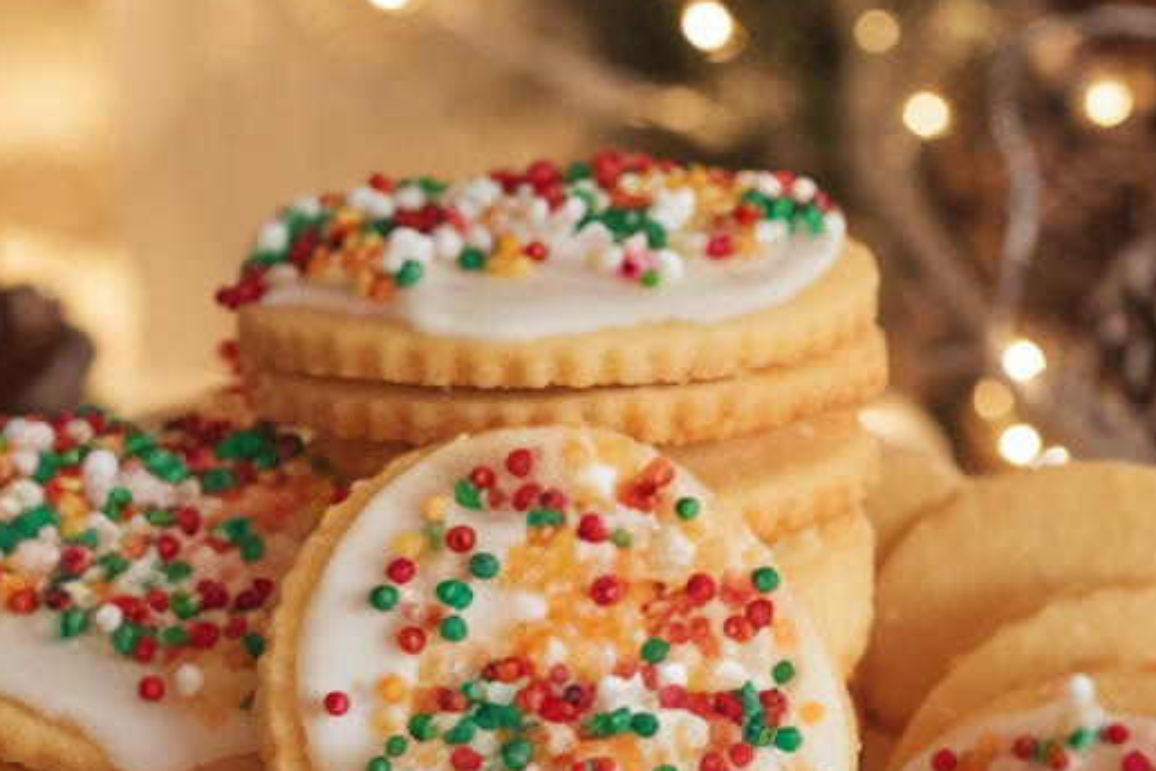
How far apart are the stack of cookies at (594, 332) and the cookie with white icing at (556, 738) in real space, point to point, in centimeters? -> 5.3 cm.
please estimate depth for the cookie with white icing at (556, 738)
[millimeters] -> 446 mm.
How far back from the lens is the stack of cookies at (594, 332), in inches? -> 18.6 in.
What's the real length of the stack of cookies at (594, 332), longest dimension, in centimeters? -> 7.5 cm.
